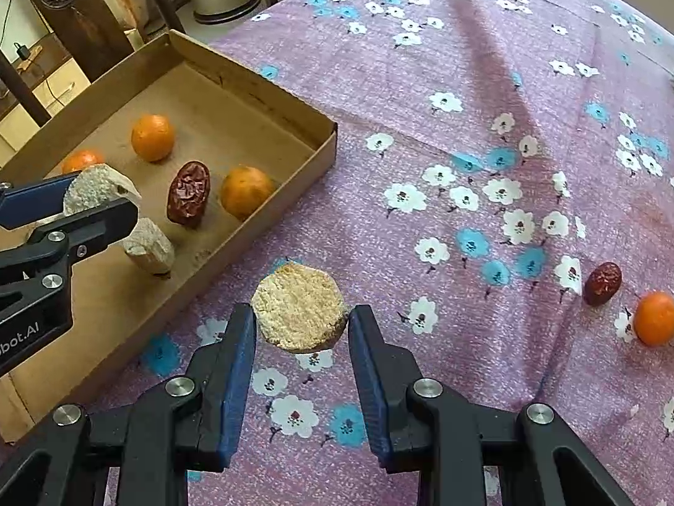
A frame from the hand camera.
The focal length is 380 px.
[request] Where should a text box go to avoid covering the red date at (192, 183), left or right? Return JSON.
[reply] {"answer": "right"}
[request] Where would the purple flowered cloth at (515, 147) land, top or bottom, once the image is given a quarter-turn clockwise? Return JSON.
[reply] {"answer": "bottom"}
